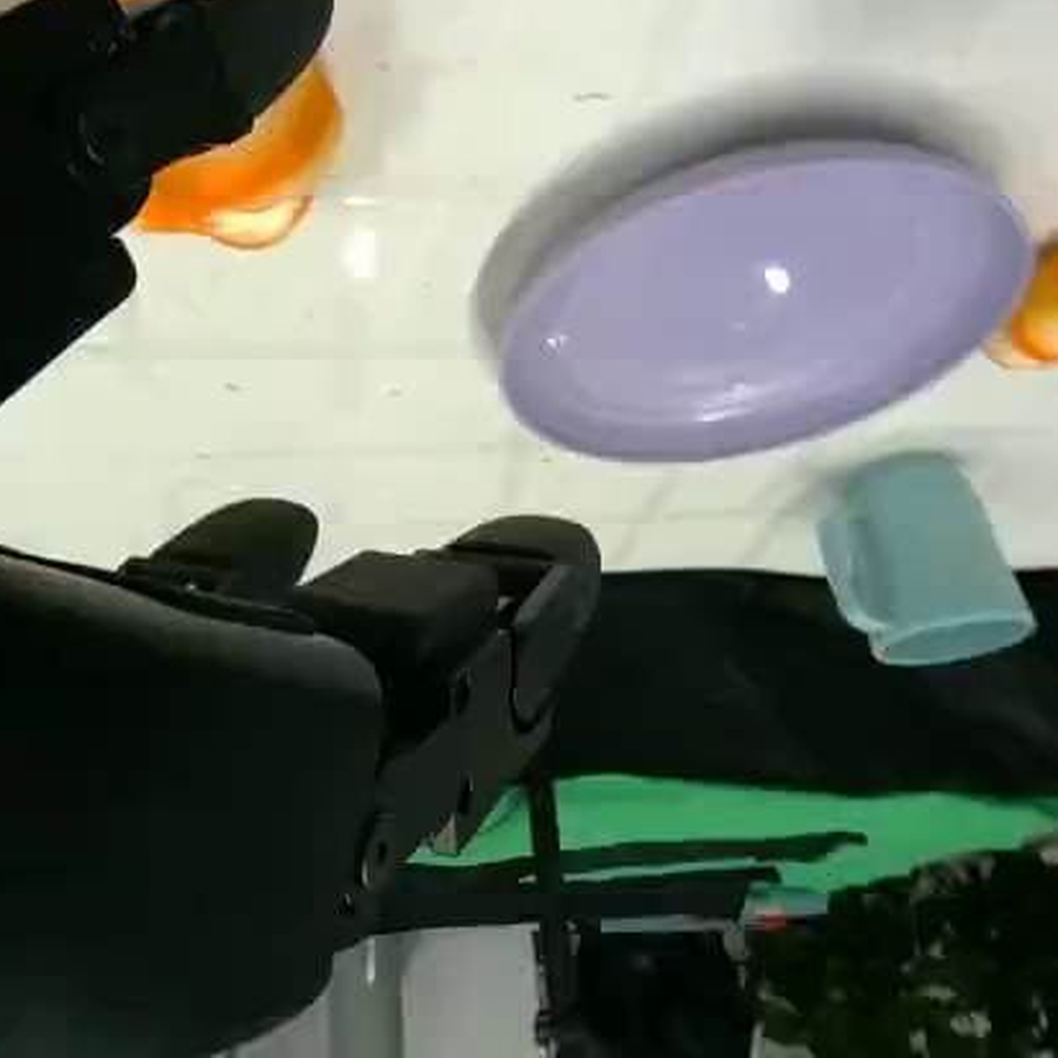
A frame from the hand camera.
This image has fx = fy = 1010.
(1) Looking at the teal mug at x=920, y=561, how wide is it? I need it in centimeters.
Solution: The teal mug at x=920, y=561 is approximately 9.5 cm in width.
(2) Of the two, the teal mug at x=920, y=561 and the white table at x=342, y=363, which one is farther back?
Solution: Between the teal mug at x=920, y=561 and the white table at x=342, y=363, the object deeper in the scene is the teal mug.
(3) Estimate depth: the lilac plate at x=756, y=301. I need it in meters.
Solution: The depth of the lilac plate at x=756, y=301 is 0.406 m.
